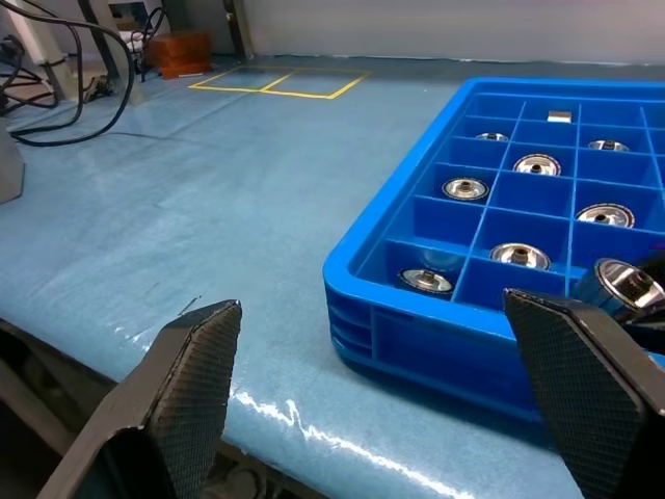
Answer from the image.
Query: Find the depth of point (353, 452).
Result: 0.223 m
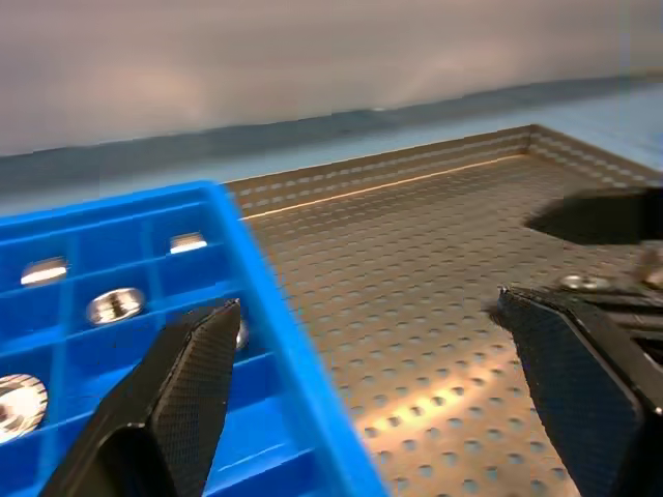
Query: Find the depth of point (438, 200).
Result: 0.485 m
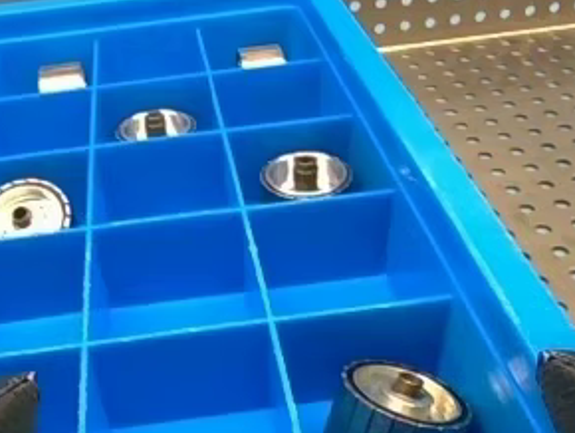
Query: Find the depth of point (219, 380).
Result: 0.237 m
